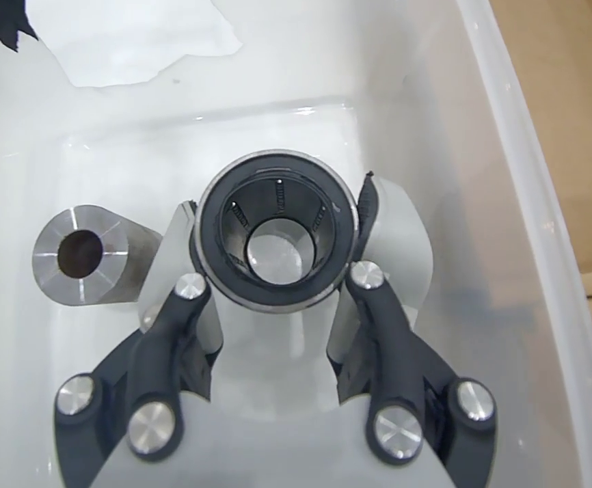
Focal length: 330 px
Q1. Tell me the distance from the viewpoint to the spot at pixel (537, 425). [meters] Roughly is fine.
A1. 0.08 meters.

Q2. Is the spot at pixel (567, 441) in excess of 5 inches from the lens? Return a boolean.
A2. False

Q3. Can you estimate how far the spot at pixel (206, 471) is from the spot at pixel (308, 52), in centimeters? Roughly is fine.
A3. 15 centimeters.

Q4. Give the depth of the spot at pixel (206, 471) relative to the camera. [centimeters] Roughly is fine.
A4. 6 centimeters.

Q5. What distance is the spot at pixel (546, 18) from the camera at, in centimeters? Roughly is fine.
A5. 19 centimeters.

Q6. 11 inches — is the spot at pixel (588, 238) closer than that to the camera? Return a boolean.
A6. True

